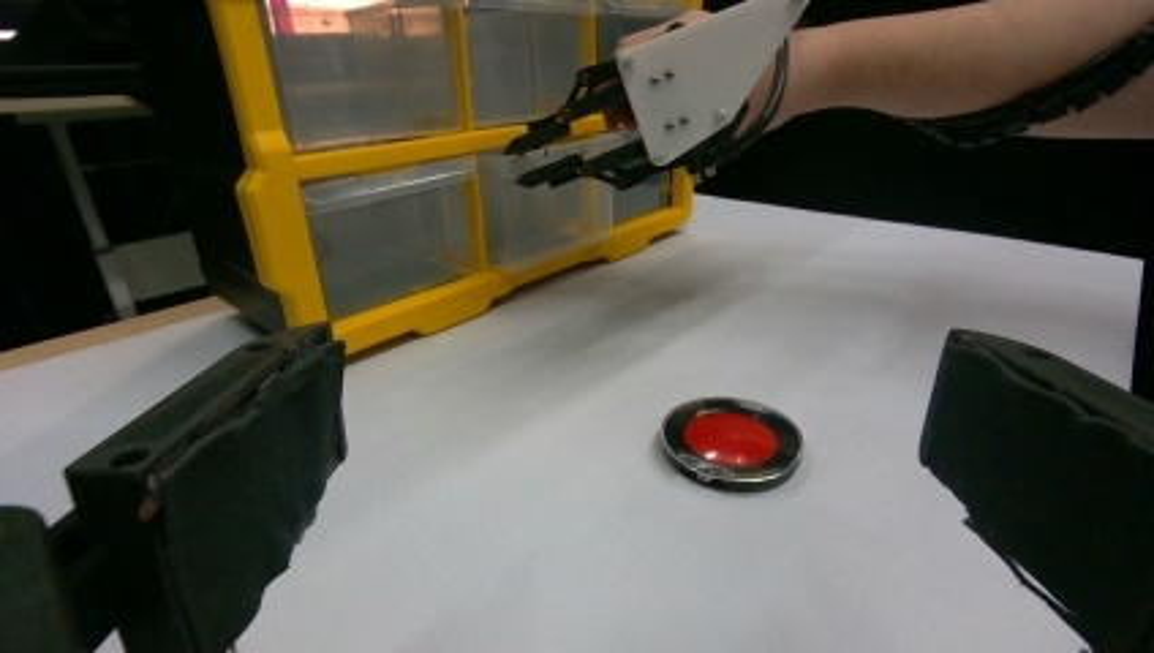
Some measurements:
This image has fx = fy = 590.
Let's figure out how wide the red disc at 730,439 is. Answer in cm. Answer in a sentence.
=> The width across the red disc at 730,439 works out to 3.9 centimetres.
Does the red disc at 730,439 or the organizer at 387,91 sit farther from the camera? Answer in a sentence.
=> Of the two, the red disc at 730,439 and the organizer at 387,91, the farther is the organizer.
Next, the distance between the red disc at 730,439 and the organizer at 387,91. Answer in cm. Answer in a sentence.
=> The distance from the red disc at 730,439 to the organizer at 387,91 is 26.3 centimetres.
